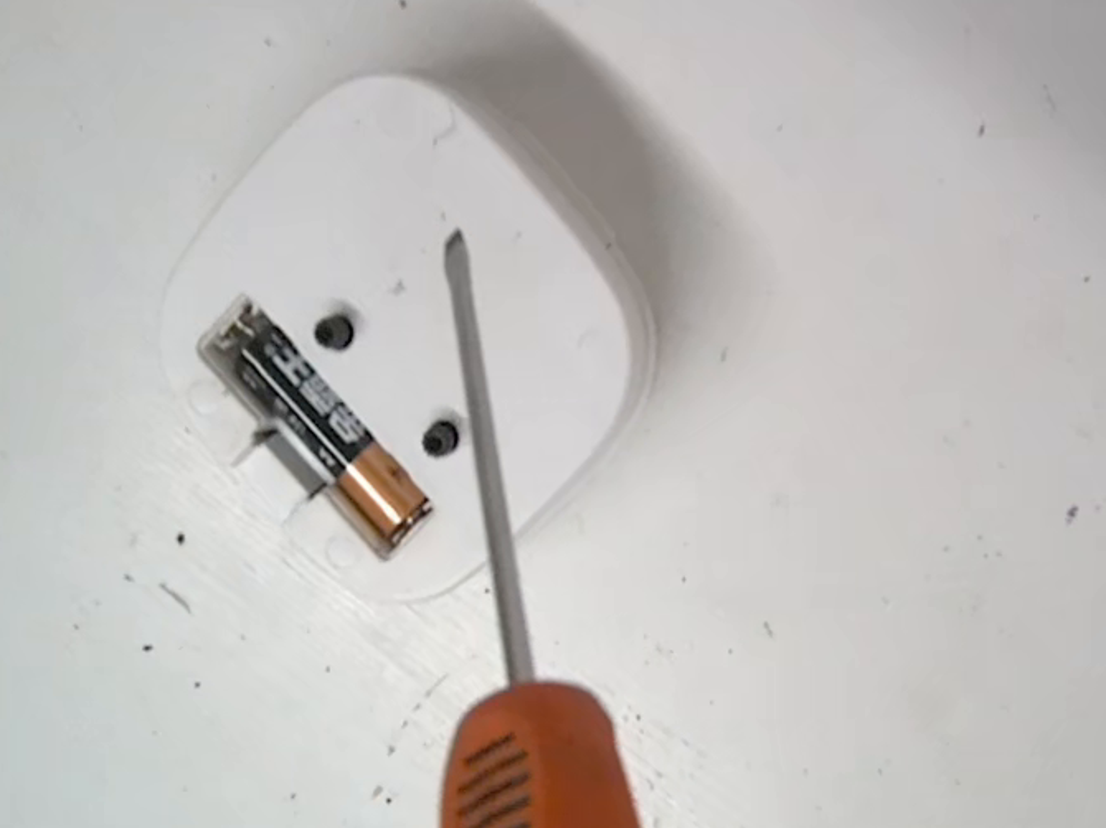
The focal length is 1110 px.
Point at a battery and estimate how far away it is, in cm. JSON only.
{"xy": [321, 434], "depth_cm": 23.5}
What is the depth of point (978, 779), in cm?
27.0
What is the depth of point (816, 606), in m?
0.266
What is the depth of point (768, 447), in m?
0.260
